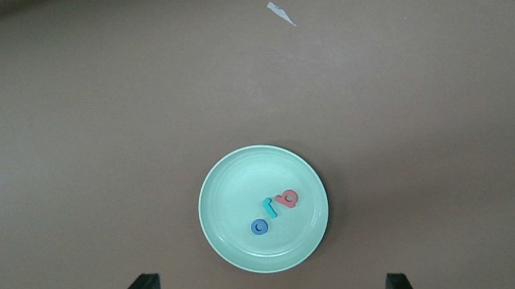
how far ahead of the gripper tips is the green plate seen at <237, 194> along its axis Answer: Roughly 42.7 cm ahead of the tips.
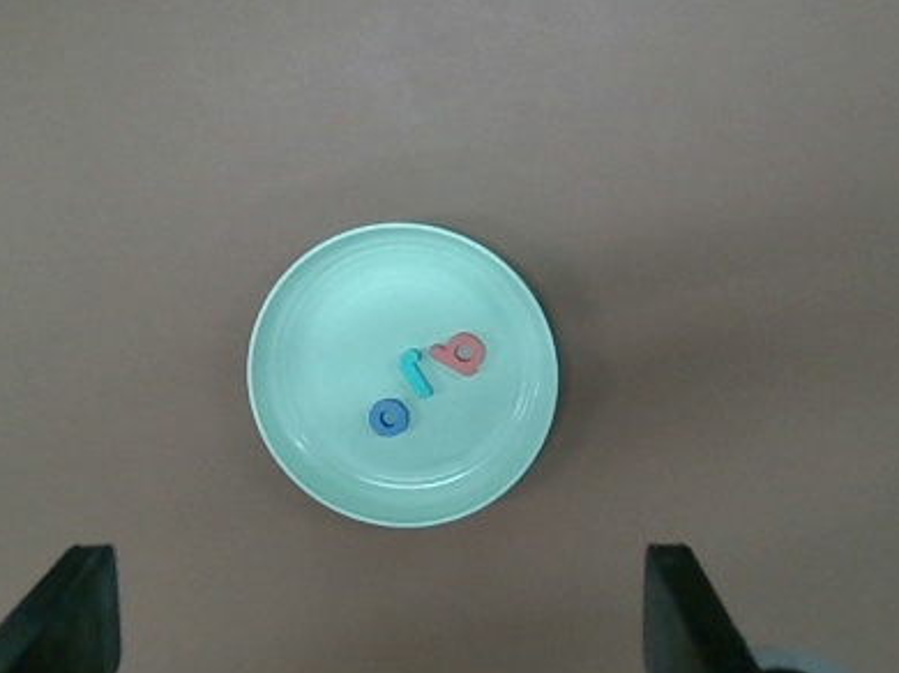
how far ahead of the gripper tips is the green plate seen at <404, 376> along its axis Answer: Roughly 41.5 cm ahead of the tips.
